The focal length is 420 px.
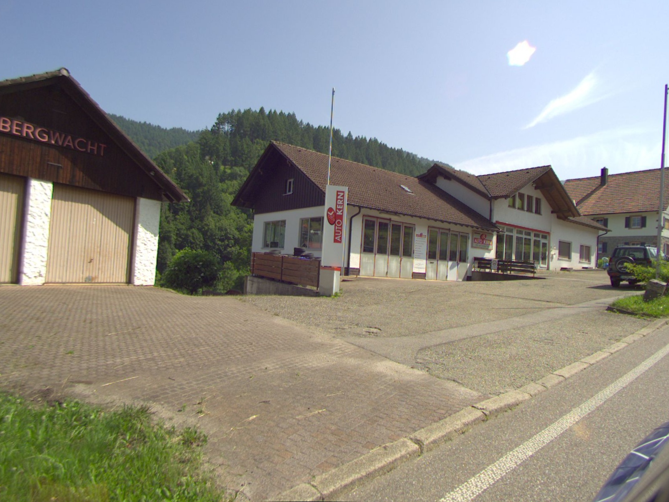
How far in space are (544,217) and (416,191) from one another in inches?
469

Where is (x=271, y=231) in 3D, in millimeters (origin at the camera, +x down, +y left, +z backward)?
(-1279, 4158, -27372)

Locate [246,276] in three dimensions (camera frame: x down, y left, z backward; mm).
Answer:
(1057, 3775, -17684)

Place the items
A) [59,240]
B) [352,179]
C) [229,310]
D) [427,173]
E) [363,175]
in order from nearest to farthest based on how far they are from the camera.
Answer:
1. [229,310]
2. [59,240]
3. [352,179]
4. [363,175]
5. [427,173]

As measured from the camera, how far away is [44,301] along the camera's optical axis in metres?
8.40

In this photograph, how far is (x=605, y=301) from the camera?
42.3ft

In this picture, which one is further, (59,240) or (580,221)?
(580,221)

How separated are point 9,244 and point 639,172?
64.8 m

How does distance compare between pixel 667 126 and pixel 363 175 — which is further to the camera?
pixel 363 175

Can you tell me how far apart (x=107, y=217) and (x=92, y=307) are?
19.3ft

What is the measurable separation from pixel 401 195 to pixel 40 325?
70.9 feet

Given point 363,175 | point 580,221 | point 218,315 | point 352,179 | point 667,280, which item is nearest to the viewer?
point 218,315

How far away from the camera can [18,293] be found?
9.26 metres

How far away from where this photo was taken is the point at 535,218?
32315mm

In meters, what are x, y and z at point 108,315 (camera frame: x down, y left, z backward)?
(1.12, 4.09, -7.31)

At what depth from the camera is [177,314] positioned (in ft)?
25.8

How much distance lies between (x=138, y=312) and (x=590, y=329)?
29.0 ft

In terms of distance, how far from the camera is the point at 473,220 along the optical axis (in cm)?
2713

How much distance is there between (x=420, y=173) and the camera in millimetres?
32870

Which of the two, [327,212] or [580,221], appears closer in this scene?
[327,212]

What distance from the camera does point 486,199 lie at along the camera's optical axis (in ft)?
97.3

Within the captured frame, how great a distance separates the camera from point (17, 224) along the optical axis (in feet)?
35.6

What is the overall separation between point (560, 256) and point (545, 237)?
8.76 ft
